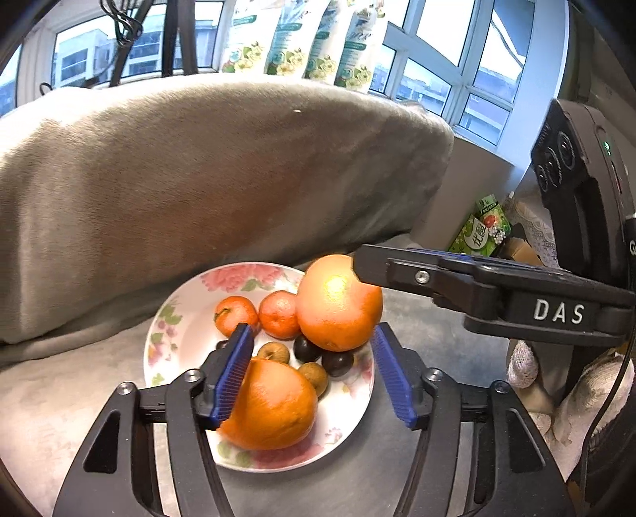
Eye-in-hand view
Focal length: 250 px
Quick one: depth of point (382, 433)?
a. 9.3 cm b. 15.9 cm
b
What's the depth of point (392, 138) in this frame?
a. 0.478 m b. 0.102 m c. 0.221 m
c
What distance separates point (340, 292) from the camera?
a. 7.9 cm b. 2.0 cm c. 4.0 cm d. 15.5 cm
d
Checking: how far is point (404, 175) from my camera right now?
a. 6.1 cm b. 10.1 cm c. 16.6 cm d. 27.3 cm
d
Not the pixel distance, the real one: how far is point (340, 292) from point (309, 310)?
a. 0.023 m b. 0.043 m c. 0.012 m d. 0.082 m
a
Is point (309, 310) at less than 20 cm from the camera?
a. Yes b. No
a
